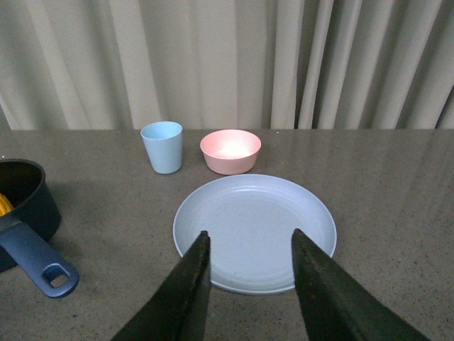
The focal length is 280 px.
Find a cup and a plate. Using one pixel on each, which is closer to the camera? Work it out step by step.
Cup: pixel (161, 155), depth ≈ 51.8 cm
Plate: pixel (250, 213), depth ≈ 44.2 cm
Compare the depths: 44.2 < 51.8
Answer: plate
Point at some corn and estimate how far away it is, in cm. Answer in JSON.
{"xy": [3, 205], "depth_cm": 40.4}
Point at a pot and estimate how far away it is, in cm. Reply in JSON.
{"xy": [29, 248], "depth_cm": 28.2}
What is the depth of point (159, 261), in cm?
37.7
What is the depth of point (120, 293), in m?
0.34
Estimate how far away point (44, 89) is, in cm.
70.7
